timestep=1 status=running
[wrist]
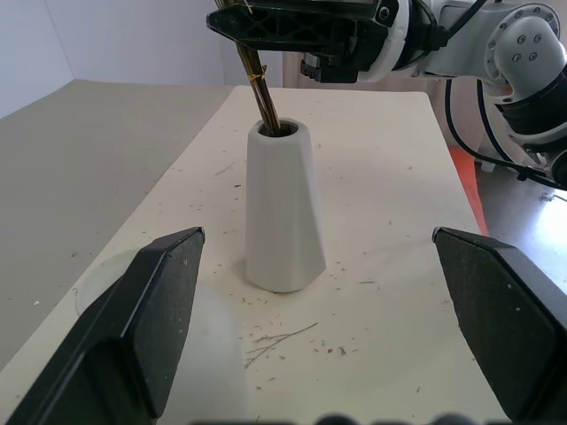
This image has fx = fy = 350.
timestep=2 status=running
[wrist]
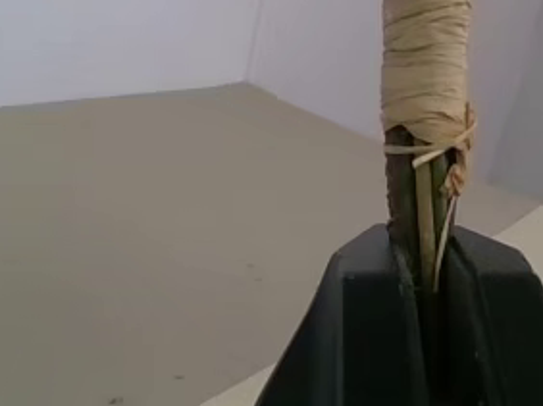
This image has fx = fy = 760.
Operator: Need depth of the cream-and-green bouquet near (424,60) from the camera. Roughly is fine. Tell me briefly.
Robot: 88 millimetres.
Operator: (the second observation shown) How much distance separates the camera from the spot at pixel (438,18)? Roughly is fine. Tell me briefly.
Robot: It's roughly 89 millimetres from the lens.
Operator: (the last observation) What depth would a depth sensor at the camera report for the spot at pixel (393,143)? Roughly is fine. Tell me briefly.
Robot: Maybe 89 millimetres.
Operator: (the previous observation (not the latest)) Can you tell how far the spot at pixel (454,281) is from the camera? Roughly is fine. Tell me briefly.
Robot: The spot at pixel (454,281) sits about 93 millimetres away.
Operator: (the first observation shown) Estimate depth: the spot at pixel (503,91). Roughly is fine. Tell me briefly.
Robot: I'd say 270 millimetres.
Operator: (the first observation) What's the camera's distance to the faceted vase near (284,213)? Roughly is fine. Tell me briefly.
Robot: Estimated at 263 millimetres.
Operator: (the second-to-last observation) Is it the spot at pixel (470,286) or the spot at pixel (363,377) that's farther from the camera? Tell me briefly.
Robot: The spot at pixel (363,377) lies farther out.
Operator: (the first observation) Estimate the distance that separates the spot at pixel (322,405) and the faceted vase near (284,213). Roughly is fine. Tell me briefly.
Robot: That's roughly 136 millimetres.
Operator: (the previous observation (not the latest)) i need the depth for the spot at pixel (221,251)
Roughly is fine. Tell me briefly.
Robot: The spot at pixel (221,251) sits about 354 millimetres away.
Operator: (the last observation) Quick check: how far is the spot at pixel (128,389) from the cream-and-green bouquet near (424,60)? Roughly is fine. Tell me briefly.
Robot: Straight line: 305 millimetres.
